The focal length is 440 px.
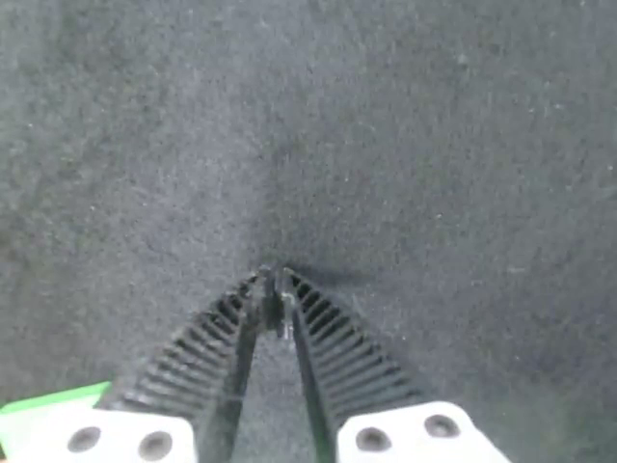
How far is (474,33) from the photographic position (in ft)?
0.386

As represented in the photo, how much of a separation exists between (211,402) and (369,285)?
0.066 metres

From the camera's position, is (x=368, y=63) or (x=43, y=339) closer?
(x=368, y=63)

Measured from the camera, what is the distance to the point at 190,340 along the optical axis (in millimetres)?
97

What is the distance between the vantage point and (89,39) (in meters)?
0.123

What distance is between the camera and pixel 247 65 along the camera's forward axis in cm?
12.2

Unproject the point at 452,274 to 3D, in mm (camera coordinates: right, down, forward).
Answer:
(45, 15, 133)

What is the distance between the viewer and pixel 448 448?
7.1 cm

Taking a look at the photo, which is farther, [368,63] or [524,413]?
[524,413]

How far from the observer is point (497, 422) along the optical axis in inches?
5.59

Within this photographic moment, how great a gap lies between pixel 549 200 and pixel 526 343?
4.5 centimetres

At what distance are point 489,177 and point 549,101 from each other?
25 millimetres

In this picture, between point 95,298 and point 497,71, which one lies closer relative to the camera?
point 497,71

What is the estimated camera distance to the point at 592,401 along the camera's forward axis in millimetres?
139

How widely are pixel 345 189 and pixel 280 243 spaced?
0.084 ft

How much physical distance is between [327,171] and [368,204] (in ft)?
0.052

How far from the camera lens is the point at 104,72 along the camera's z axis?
125 millimetres

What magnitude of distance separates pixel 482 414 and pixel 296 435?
0.060m

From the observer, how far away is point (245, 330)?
4.10 inches

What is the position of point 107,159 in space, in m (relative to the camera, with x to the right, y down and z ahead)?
(-0.058, -0.019, 0.130)

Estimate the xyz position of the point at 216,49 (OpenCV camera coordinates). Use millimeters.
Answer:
(-24, -49, 122)
